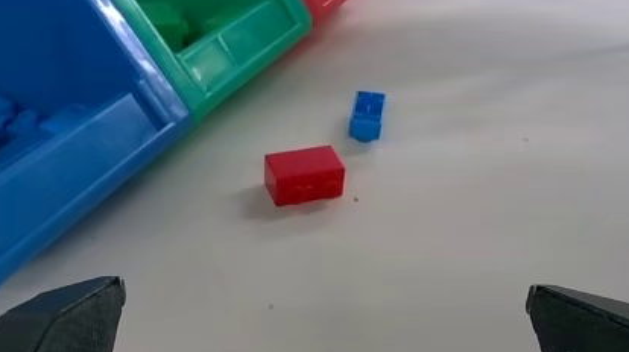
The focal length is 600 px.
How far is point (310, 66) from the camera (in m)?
0.358
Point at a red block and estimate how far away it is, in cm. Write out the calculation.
Location: (301, 176)
Opposite edges: (301, 149), (308, 200)
Size in the image = √((308 - 301)² + (200 - 149)²) = 51 px
Real size ≈ 2.3 cm
Depth = focal length · real size / size in the image = 600 · 2.3 / 51 = 27.1 cm
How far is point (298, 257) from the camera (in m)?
0.242
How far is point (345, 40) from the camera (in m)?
0.383
